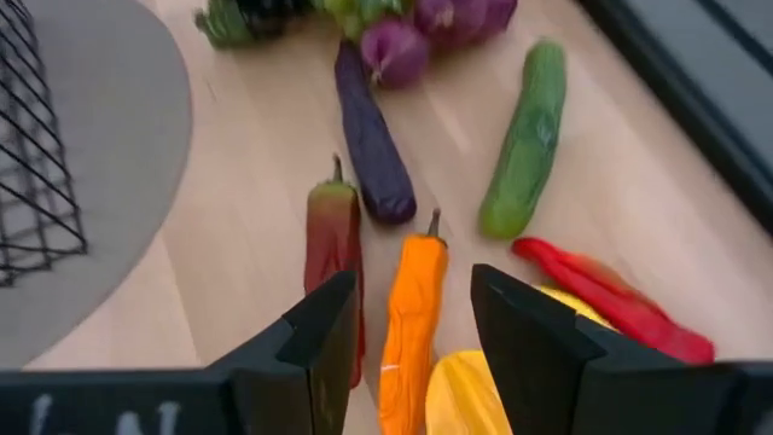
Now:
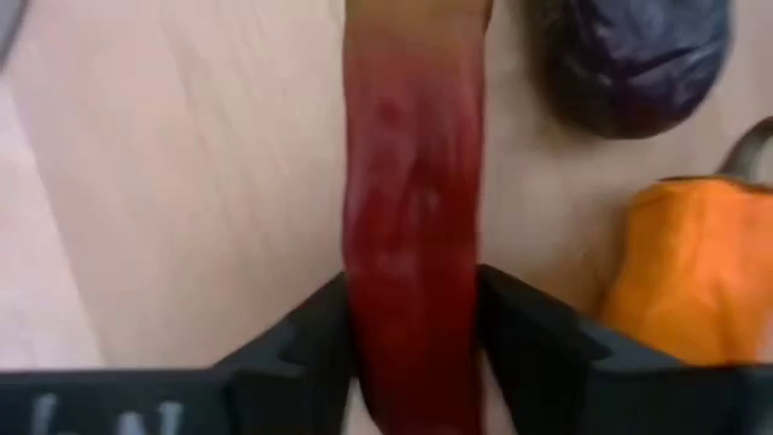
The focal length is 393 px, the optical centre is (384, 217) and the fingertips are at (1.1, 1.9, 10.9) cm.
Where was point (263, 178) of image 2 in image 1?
[266, 263]
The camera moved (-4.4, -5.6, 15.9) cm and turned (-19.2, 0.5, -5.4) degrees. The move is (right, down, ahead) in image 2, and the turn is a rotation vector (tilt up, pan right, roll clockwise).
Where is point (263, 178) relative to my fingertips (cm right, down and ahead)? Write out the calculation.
Same point in image 1: (266, 263)
Lens distortion: small
Corrected for the turn = (266, 263) rotated by (19.2, -0.5, 5.4) degrees = (262, 118)
Shift in y = 118 − 178 = -60 px
Pixels from centre = 118 − 217 = -99 px
Depth = (focal length × move down − pixels from centre × move ahead) ÷ shift = (393 × (-5.6) − (-99) × 15.9) ÷ (-60) = (-2200.8 − (-1574.1)) ÷ (-60) = -626.7 ÷ (-60) = 10.4 cm
Right of the camera = (x − centre x) × depth ÷ focal length = (263 − 384) × 10.4 ÷ 393 = -3.2 cm
Down from the camera = (y − centre y) × depth ÷ focal length = (178 − 217) × 10.4 ÷ 393 = -1.0 cm
From the fingertips = (right, down, depth) − fingertips = (-3.2, -1.0, 10.4) − (1.1, 1.9, 10.9) = (-4.3, -2.9, -0.5) cm
Between the fingers? no
